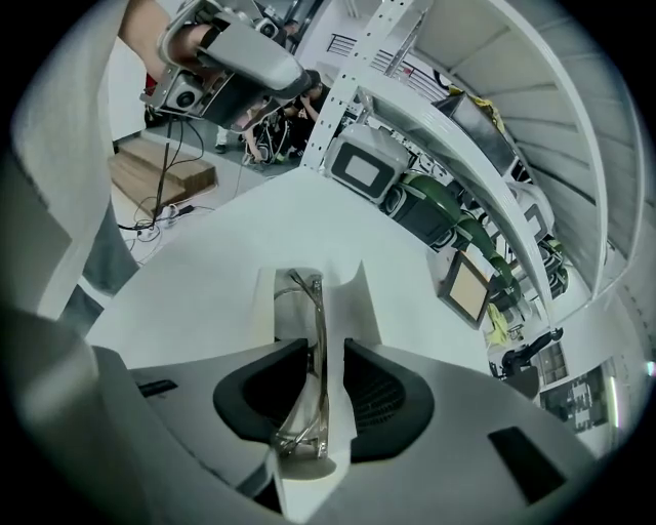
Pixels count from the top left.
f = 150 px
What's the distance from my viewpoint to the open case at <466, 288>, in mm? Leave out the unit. 257
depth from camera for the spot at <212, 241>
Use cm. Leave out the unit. 14.3
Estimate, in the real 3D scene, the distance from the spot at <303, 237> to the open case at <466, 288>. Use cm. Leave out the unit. 33.9
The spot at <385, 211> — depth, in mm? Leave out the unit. 602
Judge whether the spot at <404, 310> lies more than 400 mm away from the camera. No
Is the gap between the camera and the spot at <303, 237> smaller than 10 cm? No
